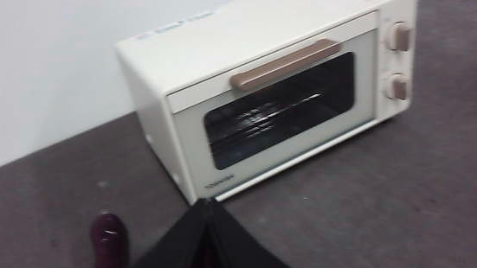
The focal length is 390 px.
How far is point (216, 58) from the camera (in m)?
0.458
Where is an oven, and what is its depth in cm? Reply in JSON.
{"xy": [269, 79], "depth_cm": 42.7}
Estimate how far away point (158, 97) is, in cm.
42.3
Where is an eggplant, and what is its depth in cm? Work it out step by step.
Pixel: (109, 242)
Edge pixels: (92, 249), (129, 245)
Apparent size = sqrt((129 - 92)^2 + (249 - 245)^2) = 37 px
Physical size ≈ 4.6 cm
Depth = focal length * physical size / apparent size = 390 * 4.6 / 37 = 48.5 cm
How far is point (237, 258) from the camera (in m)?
0.089
